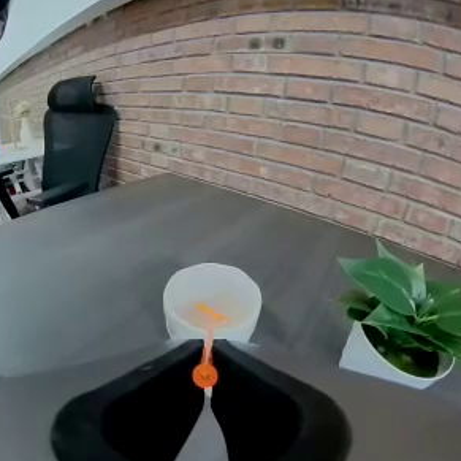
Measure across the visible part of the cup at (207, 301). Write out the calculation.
True size ≈ 9.9 cm
Edges: (163, 299), (260, 304)
Size in the image = √((260 − 163)² + (304 − 299)²) = 97 px
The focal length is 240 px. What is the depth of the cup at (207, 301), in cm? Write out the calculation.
Distance = focal length × true size ÷ size in the image = 240 × 9.9 ÷ 97 = 24.5 cm
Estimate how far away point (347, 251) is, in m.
0.479
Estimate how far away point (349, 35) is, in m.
0.426
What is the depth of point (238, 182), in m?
0.735
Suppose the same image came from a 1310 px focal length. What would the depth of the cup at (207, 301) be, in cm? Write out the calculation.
Distance = focal length × true size ÷ size in the image = 1310 × 9.9 ÷ 97 = 133.7 cm
